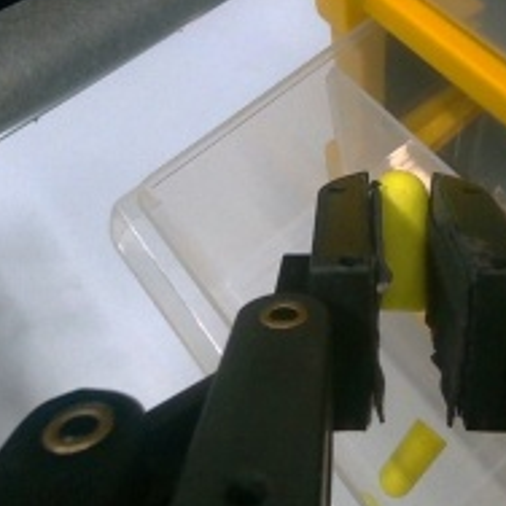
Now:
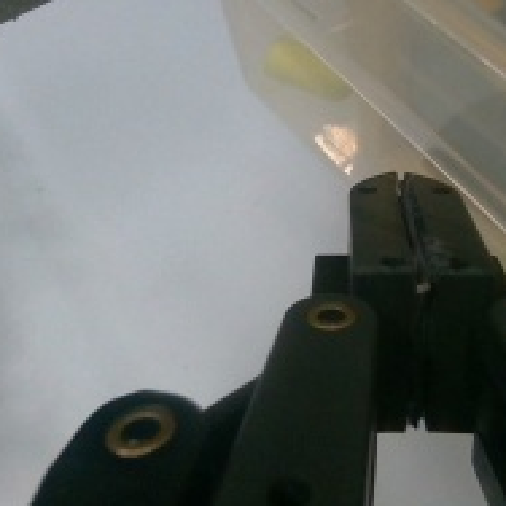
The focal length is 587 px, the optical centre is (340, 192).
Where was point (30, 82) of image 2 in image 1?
[58, 183]
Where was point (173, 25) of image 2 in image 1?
[176, 121]
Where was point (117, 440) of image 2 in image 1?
on the gripper
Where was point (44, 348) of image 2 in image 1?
hidden
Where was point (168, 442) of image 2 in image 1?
on the gripper
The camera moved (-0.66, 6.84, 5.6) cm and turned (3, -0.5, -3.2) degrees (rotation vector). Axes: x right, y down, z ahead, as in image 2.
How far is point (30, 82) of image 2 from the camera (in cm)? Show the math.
In image 1: (58, 183)
Lens distortion: small
Corrected for the turn = (58, 183) rotated by (-3, 0.5, 3.2) degrees = (64, 198)
Disparity in y = 198 − 82 = 116 px
Pixels from centre = 198 − 192 = 6 px
Depth = (focal length × move down − pixels from centre × move ahead) / disparity = (587 × 6.84 − 6 × 5.6) / 116 = (4015.08 − 33.6) / 116 = 3981.48 / 116 = 34.3 cm
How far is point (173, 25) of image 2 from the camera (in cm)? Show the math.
In image 1: (176, 121)
Lens distortion: small
Corrected for the turn = (176, 121) rotated by (-3, 0.5, 3.2) degrees = (186, 143)
Disparity in y = 143 − 25 = 118 px
Pixels from centre = 143 − 192 = -49 px
Depth = (focal length × move down − pixels from centre × move ahead) / disparity = (587 × 6.84 − (-49) × 5.6) / 118 = (4015.08 − (-274.4)) / 118 = 4289.48 / 118 = 36.4 cm
